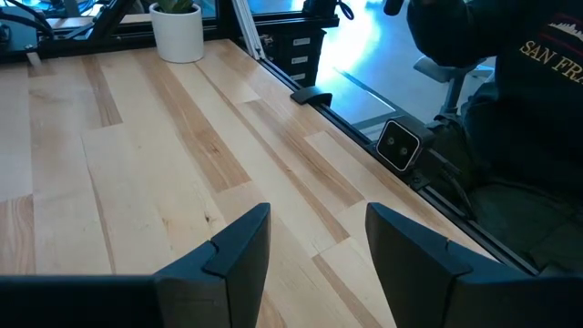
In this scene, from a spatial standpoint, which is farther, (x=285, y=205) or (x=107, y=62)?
(x=107, y=62)

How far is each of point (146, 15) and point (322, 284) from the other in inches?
22.42

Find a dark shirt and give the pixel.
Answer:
(528,109)

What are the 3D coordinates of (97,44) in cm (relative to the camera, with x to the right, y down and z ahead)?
(-32.4, -20.2, 48.0)

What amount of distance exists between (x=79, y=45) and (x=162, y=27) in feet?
0.461

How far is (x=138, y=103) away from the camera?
39.0 centimetres

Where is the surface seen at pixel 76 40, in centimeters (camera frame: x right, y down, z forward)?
(-34.6, -20.2, 46.5)

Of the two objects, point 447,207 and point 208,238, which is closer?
point 208,238

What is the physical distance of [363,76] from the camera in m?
2.554

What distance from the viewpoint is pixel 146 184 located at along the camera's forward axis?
0.286 metres

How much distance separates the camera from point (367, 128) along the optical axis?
1951mm

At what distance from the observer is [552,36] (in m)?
0.368

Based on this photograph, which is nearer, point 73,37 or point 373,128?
point 73,37

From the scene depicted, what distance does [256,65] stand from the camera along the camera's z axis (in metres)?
0.515

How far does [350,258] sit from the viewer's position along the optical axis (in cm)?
24.6

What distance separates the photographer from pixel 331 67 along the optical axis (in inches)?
103.45

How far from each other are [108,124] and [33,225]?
0.148 meters

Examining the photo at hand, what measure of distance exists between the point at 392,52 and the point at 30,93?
315.5 centimetres
